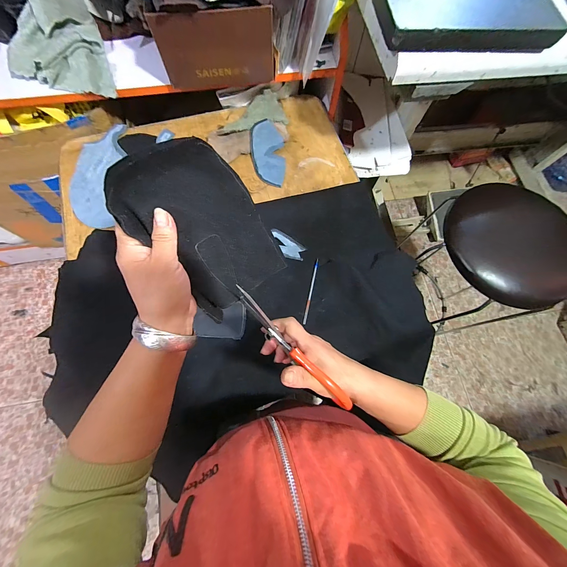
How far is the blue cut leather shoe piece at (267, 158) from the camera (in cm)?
56.3
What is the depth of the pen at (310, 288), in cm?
47.5
